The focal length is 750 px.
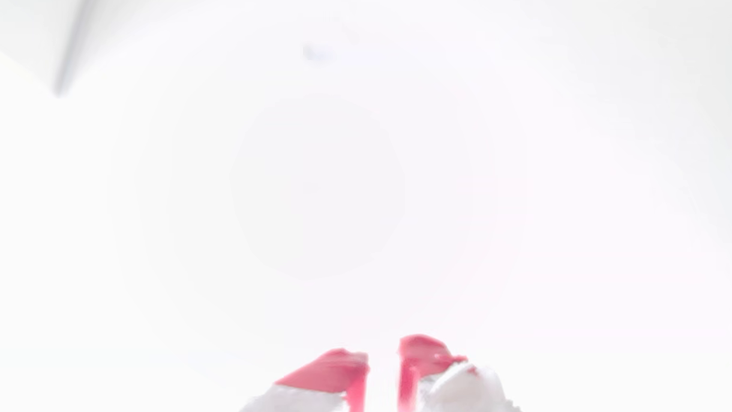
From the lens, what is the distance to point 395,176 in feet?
0.683

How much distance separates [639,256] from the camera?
0.206 metres

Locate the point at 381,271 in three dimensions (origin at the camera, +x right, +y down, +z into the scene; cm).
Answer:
(0.4, 1.8, 20.4)

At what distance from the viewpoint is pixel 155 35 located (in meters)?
0.212

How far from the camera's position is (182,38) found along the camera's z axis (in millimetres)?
213

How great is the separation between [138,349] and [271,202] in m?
0.057

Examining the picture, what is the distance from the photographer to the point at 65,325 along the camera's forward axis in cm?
19.9

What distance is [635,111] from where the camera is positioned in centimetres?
21.3

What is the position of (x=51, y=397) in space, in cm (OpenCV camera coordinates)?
(-9.2, 5.7, 19.6)

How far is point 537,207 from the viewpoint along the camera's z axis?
0.208 metres

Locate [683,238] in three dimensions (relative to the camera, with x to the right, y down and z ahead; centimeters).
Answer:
(9.7, 1.0, 20.7)

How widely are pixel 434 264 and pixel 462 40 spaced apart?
0.067 m

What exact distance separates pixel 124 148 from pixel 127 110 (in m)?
0.011

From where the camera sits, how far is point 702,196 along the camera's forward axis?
0.685 ft

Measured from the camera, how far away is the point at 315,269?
20.4 centimetres

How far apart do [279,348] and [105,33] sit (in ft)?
0.355

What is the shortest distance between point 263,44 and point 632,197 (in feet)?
0.390

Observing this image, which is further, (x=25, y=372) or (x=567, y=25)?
(x=567, y=25)

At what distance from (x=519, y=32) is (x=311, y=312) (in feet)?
0.341
